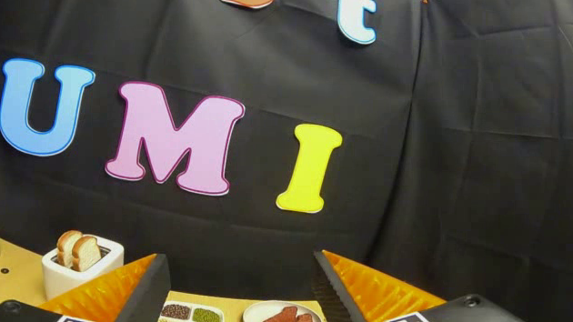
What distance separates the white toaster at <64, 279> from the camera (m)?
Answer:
Looks like 0.395 m.
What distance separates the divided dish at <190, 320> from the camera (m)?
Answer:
Looks like 0.558 m.
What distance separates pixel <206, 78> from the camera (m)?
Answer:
Looks like 0.754 m.
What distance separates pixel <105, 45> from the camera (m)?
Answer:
Looks like 0.664 m.
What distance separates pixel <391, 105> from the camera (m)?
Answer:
Looks like 0.948 m.
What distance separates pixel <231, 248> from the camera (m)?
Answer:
Looks like 0.832 m.
